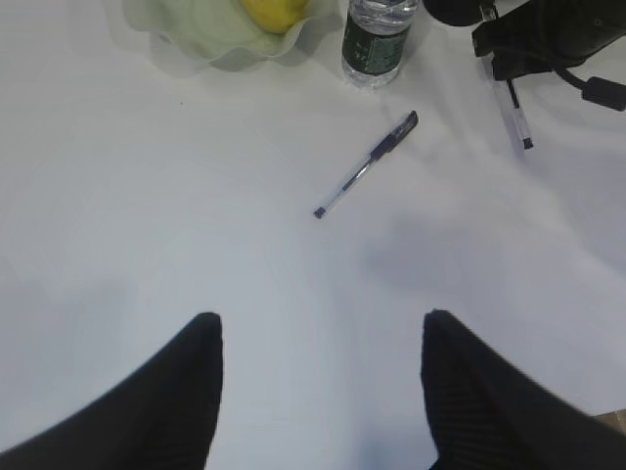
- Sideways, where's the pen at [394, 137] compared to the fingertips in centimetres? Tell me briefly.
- 7.5 cm to the right, more or less.
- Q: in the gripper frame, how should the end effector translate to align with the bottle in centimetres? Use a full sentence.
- 5.2 cm to the right and 8.0 cm up should do it.
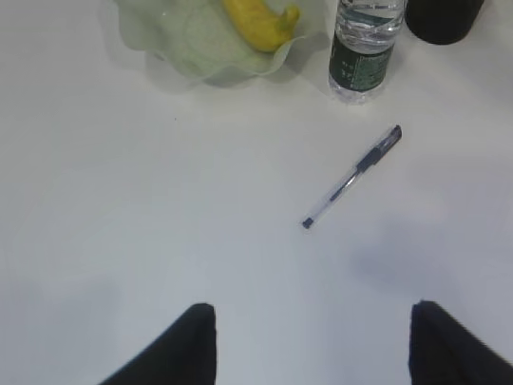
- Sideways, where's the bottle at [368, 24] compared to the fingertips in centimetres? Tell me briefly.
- 5.1 cm to the right, more or less.
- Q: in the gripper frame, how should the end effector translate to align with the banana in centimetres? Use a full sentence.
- 4.6 cm to the left and 7.6 cm up should do it.
